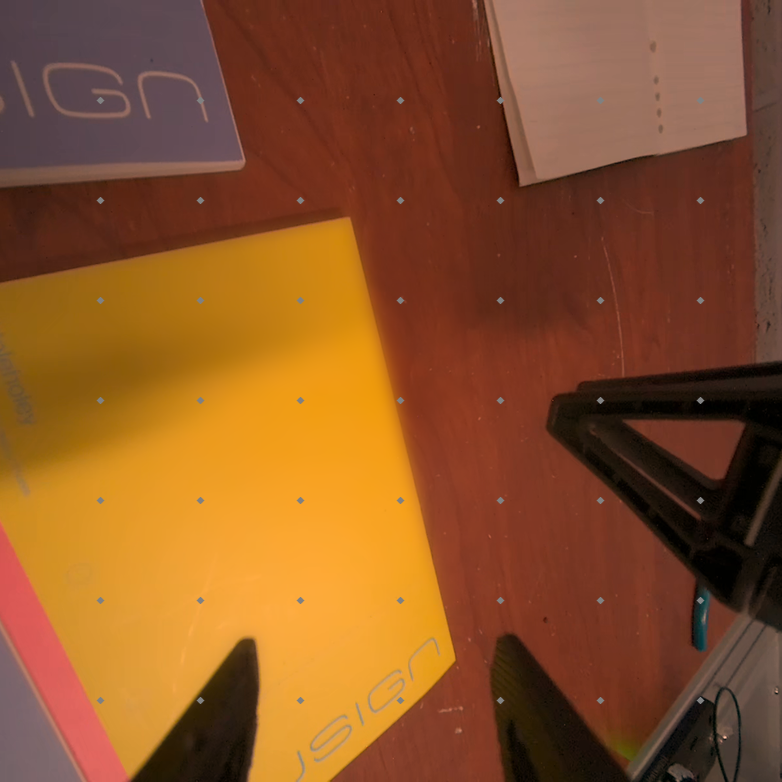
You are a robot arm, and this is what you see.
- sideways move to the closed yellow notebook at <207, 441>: 2.5 inches to the left.
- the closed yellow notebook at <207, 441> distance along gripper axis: 2.8 inches.
